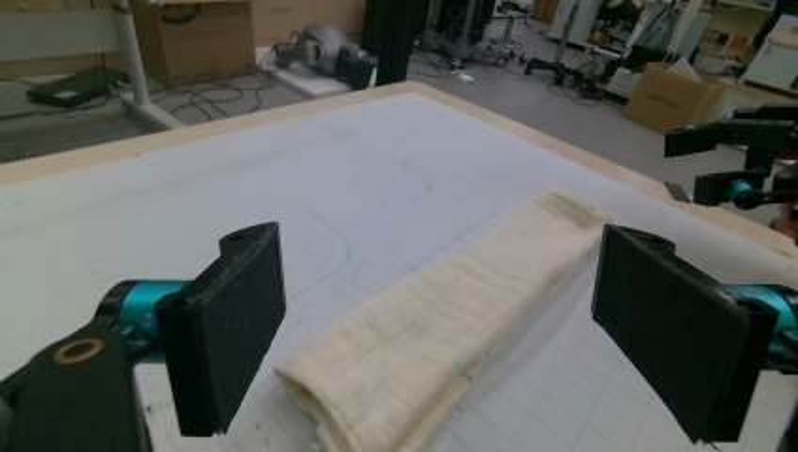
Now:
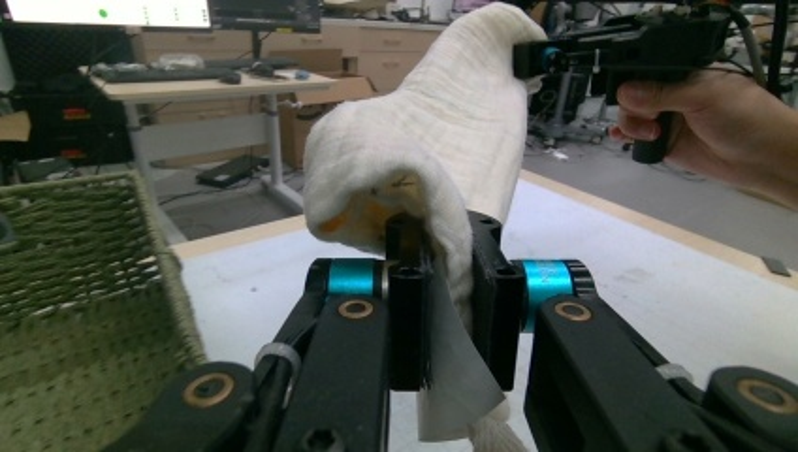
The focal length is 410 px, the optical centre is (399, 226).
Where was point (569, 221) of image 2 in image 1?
[476, 144]
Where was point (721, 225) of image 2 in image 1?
[608, 148]
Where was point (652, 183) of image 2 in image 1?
[550, 107]
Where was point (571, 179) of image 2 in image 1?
[476, 102]
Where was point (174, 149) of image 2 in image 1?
out of view
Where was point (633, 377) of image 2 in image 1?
on the gripper
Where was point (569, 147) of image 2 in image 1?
[474, 69]
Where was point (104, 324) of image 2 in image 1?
out of view
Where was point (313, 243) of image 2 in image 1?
[125, 182]
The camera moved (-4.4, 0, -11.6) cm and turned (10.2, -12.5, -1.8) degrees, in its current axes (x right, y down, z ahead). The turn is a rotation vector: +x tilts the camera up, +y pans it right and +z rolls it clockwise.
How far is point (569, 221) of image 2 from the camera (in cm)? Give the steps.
In image 1: (476, 144)
Lens distortion: small
Without the rotation = (476, 144) rotated by (-10.2, 12.5, 1.8) degrees = (573, 219)
Parallax in x = 573 - 569 = 4 px, too small to triangulate
Depth by eye: about 59.6 cm
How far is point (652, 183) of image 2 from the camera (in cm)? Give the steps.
In image 1: (550, 107)
Lens distortion: small
Without the rotation = (550, 107) rotated by (-10.2, 12.5, 1.8) degrees = (657, 181)
Parallax in x = 657 - 652 = 5 px, too small to triangulate
Depth by eye: about 270.8 cm
